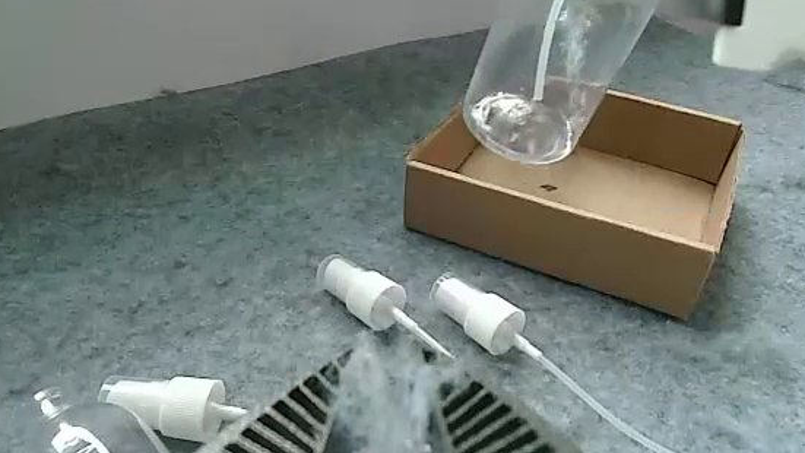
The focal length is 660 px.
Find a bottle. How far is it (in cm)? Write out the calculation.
Position in the image: (560, 38)
Edge pixels: (497, 19), (608, 83)
Size in pixels = sqrt((608 - 497)^2 + (83 - 19)^2) = 128 px
Actual size ≈ 3.7 cm
Depth = focal length * actual size / size in pixels = 660 * 3.7 / 128 = 19.1 cm
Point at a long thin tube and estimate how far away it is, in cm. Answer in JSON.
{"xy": [522, 342], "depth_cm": 28.4}
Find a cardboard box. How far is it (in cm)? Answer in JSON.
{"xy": [674, 173], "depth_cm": 41.9}
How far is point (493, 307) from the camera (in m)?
0.282
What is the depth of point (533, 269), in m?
0.333
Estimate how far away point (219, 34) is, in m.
0.472
